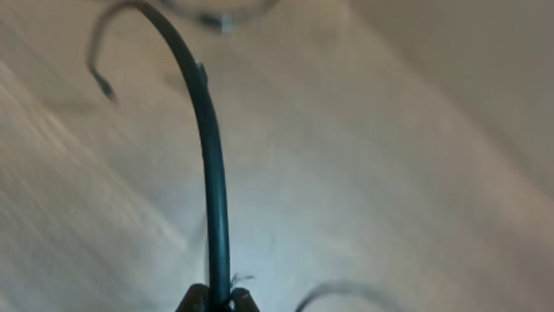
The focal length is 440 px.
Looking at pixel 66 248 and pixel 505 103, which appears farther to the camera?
pixel 505 103

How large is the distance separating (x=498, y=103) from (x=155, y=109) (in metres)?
0.424

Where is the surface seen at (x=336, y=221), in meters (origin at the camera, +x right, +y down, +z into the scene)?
(0.068, 0.077, 0.526)

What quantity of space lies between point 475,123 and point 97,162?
49.2cm

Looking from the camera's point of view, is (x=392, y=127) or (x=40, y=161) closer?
(x=40, y=161)

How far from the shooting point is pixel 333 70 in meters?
0.570

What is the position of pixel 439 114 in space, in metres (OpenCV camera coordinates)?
(0.214, -0.056, 0.610)

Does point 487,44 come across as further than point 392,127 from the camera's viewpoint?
No

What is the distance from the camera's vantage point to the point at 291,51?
21.88 inches

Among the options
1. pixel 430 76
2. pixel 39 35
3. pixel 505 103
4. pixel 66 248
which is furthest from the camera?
pixel 430 76

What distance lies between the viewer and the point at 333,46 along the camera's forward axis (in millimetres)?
579

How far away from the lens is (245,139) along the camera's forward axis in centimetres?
51.0

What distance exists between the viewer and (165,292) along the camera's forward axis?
1.457 feet

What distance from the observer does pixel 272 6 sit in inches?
22.12

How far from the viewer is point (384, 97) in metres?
0.587

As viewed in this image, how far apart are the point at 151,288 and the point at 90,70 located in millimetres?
249

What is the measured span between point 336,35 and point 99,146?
0.334 metres

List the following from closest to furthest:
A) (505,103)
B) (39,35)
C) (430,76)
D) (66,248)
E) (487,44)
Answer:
(66,248) < (39,35) < (487,44) < (505,103) < (430,76)

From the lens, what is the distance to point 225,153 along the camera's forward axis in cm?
49.8

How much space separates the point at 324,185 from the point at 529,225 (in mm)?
295

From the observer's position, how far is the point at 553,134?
56.3cm

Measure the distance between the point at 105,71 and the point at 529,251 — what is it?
22.89 inches

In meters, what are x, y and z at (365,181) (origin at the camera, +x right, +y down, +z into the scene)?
(0.107, 0.031, 0.551)
